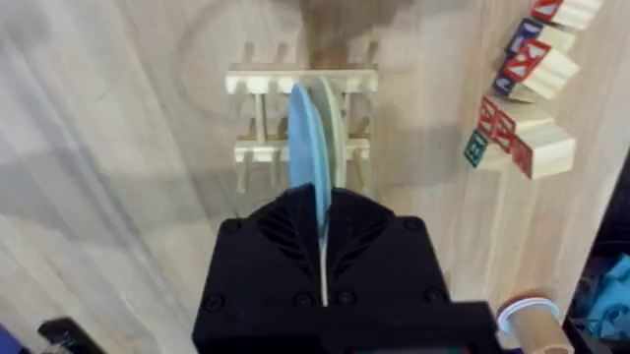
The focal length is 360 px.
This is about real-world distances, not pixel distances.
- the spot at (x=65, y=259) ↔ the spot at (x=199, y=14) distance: 32.6 cm
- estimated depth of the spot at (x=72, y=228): 38.9 cm
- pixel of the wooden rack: (x=261, y=117)
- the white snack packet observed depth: Not found
